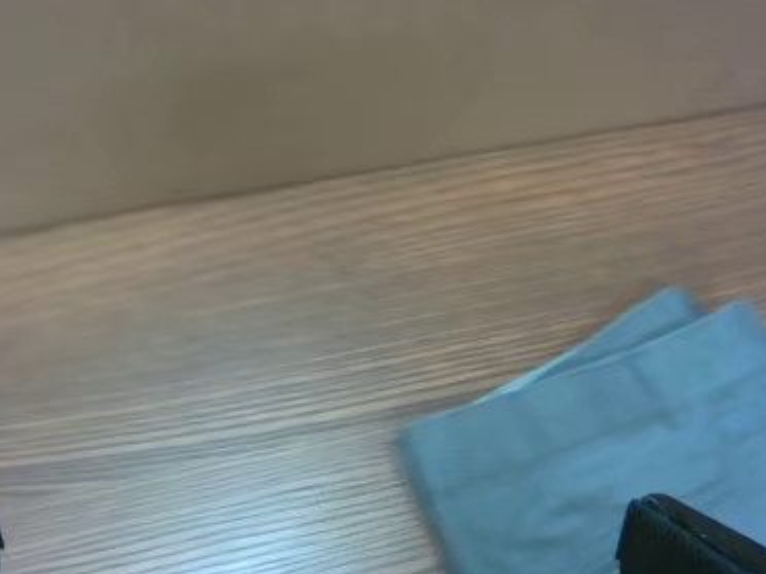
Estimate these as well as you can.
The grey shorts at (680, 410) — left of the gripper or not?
No.
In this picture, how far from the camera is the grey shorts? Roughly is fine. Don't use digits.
Thirty-six centimetres.
